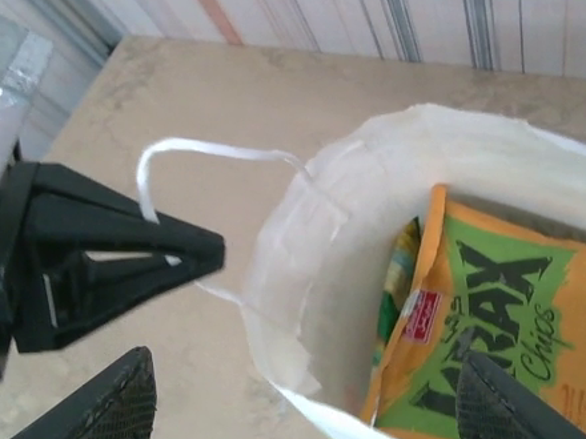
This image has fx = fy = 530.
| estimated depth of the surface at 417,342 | 290mm |
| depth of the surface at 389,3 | 531mm |
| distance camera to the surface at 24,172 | 204mm |
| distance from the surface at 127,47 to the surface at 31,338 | 738mm |
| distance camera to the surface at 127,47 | 844mm |
